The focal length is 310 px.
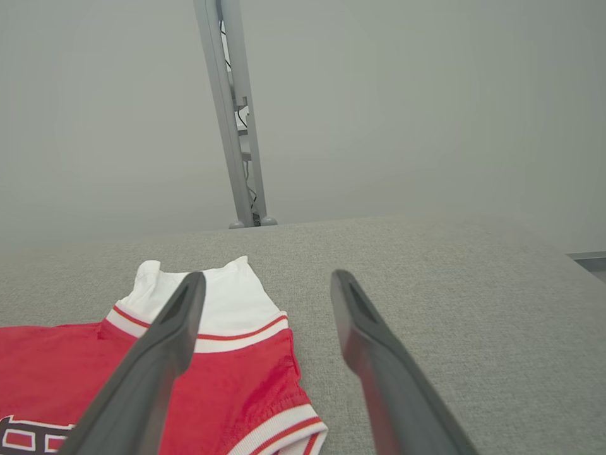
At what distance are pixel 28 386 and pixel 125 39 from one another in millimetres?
583

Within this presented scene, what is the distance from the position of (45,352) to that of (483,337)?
33.1cm

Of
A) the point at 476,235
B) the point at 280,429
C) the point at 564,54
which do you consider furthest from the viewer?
the point at 564,54

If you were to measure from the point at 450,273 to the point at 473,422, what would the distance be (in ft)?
0.47

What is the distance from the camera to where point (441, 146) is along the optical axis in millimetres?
673

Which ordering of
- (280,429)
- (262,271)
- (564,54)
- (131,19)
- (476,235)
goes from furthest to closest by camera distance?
(564,54), (131,19), (476,235), (262,271), (280,429)

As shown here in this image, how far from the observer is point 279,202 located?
2.356 feet

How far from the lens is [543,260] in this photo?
0.33 meters

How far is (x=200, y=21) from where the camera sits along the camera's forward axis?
54.6 cm

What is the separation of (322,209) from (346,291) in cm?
63.7

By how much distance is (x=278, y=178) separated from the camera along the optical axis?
0.69 meters

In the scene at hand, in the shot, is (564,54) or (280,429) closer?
(280,429)

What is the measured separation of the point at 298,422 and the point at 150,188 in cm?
63.3

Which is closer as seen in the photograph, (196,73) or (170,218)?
(196,73)

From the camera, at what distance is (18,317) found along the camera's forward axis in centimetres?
25.6

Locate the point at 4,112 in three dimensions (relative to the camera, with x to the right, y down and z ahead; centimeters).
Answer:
(-59.8, -23.5, 56.3)

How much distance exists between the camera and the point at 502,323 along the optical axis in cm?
24.5

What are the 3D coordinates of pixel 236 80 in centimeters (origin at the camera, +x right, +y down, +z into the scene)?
(-12.7, -27.6, 59.9)

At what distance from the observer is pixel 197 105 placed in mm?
603

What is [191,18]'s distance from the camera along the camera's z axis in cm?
54.1

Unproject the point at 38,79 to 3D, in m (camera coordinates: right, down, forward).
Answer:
(-0.501, -0.285, 0.548)

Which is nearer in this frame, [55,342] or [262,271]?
[55,342]

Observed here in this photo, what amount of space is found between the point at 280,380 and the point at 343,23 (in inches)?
23.19
